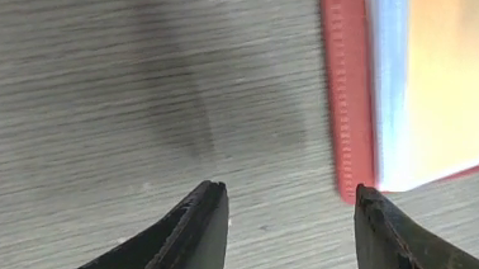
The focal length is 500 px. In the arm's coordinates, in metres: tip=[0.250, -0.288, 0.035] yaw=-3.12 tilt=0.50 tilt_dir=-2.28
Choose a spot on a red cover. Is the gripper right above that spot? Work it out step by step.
Red cover: pixel (346, 36)
Spot straight below the gripper: (270, 161)
Offset right in the image ≈ 0.023 m
Offset up in the image ≈ 0.042 m
Image right, in the arm's axes = (cos(yaw), sin(yaw)) = (cos(-3.12), sin(-3.12)) = (-1.000, -0.022)
Image up, in the arm's axes = (-sin(yaw), cos(yaw)) = (0.022, -1.000)
Move = offset right × image right + offset up × image up = 0.023 × (-1.000, -0.022) + 0.042 × (0.022, -1.000) = (-0.022, -0.043) m
New position = tip + move = (0.250, -0.288) + (-0.022, -0.043) = (0.228, -0.331) m
Length of the move = √((-0.022)² + (-0.043)²) = 0.048 m
Lined up (within 0.02 m)? 0.048 ≥ 0.02, so no
